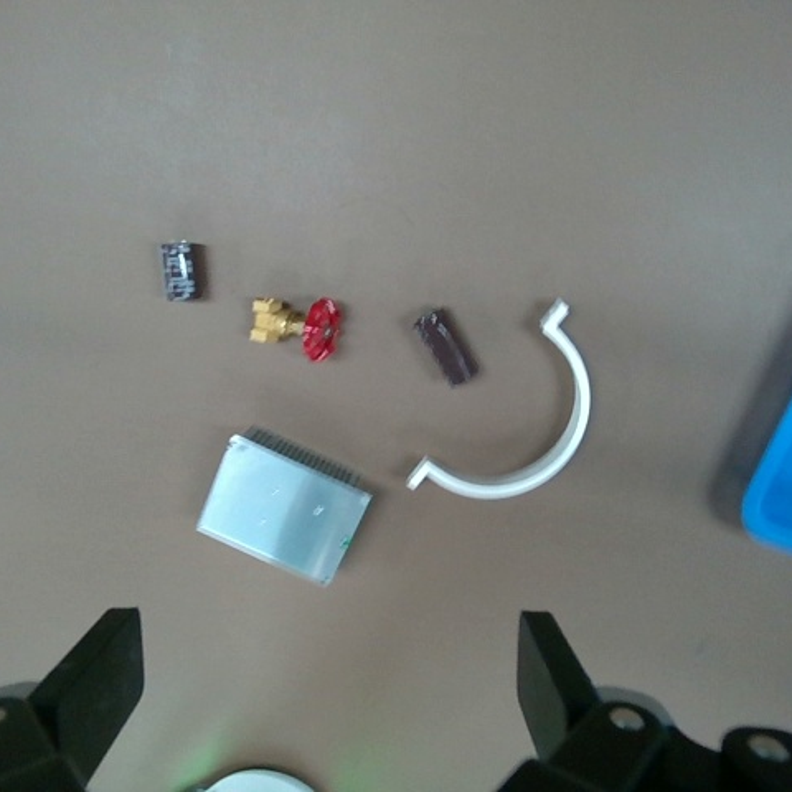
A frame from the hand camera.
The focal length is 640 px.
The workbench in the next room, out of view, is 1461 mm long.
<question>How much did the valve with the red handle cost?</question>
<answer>I can't tell from the photo.</answer>
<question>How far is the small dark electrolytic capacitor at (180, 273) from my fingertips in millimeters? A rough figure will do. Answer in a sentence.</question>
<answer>I estimate 428 millimeters.</answer>
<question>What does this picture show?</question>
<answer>It shows a handful of small hardware and electronic parts spread out on a plain grayish-brown surface, with black gripper fingers at the bottom edge.</answer>
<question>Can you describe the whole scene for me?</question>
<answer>Seen from above, a plain grayish-brown surface holds two small dark cylinders, a brass valve with a red handle, a silvery finned metal block and a curved white piece. Part of a blue object shows at the right edge, and a white rounded object peeks in at the bottom. Two black gripper fingers reach in from the lower corners.</answer>
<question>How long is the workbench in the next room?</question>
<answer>1461 mm</answer>
